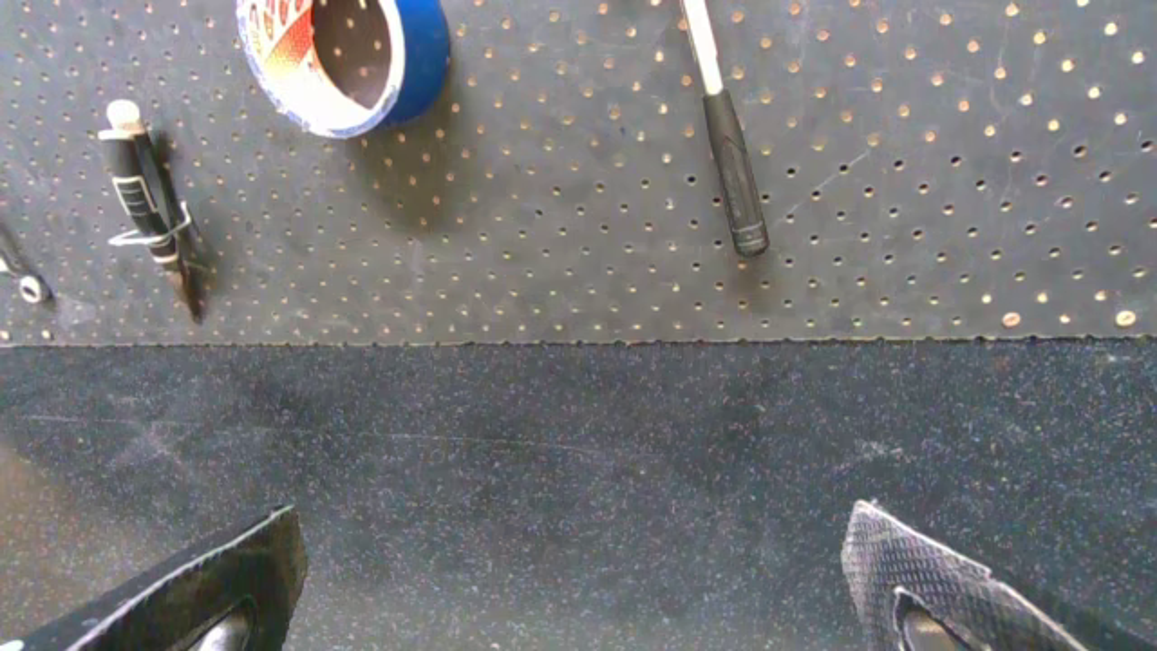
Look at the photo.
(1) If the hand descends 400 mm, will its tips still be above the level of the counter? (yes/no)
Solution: no
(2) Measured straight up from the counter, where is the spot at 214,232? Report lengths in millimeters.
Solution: 92
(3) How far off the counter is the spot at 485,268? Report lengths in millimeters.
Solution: 56
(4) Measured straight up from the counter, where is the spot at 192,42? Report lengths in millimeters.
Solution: 208
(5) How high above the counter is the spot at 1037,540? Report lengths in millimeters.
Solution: 0
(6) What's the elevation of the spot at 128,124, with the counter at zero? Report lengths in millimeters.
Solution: 173
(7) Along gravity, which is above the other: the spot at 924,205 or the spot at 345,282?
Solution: spot at 924,205
